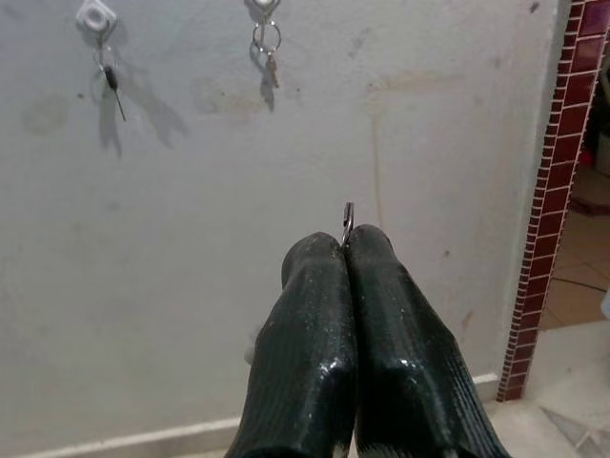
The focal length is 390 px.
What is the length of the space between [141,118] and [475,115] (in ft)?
1.87

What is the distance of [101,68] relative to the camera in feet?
1.90

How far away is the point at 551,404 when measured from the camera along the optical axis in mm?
956

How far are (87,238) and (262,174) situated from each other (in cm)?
33.9

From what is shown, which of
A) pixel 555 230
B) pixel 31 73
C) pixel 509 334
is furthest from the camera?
pixel 509 334

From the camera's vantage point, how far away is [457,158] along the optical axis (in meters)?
0.71

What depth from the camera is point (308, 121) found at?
2.137ft

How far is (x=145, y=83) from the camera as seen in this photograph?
59.5 centimetres

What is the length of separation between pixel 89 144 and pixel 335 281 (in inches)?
26.39

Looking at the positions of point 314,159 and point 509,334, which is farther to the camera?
point 509,334

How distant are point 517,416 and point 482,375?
0.12 metres

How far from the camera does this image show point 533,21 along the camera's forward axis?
62.0 cm

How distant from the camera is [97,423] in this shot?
0.89 m

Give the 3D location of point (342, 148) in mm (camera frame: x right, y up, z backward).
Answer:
(72, 130, -679)

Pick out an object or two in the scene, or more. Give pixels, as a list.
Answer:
- metal ring (347, 220)

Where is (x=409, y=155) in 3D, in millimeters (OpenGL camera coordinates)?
(196, 122, -699)

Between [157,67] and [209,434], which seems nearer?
[157,67]

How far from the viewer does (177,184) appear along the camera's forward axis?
67.0cm
